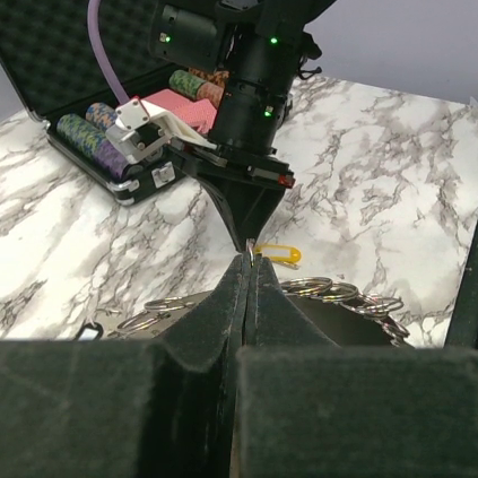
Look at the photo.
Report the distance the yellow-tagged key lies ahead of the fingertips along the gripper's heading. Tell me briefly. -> 18.3 cm.
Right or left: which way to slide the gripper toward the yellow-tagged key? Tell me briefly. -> Right, no doubt.
